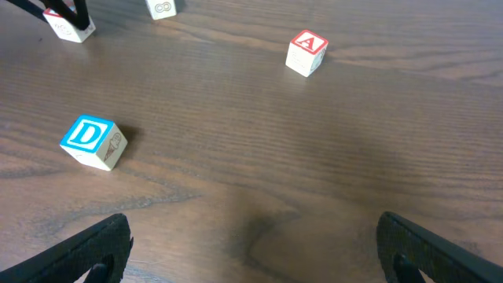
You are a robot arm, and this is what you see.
Test item: indicate whether the cube seen at x=93, y=141 is located left or right of the gripper. left
What forward advance puts the fingertips level with the cube seen at x=93, y=141 (cm)? 9.9
